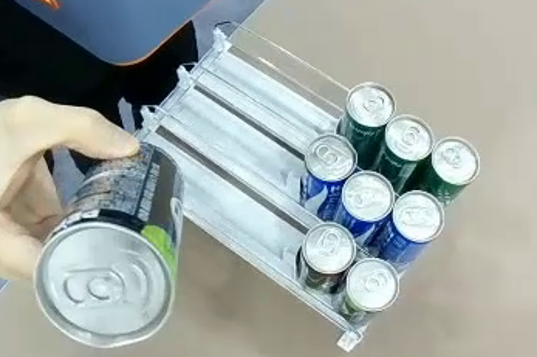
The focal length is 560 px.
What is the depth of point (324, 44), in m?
0.741
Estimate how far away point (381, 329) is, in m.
0.618
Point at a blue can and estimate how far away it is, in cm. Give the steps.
Position in the image: (330, 158)
Edges: (305, 166), (344, 183)
Span in pixels = √((344 − 305)² + (183 − 166)²) = 43 px
Real span ≈ 4.3 cm
Depth = focal length × real span ÷ span in pixels = 560 × 4.3 ÷ 43 = 56.0 cm
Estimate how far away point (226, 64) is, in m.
0.739
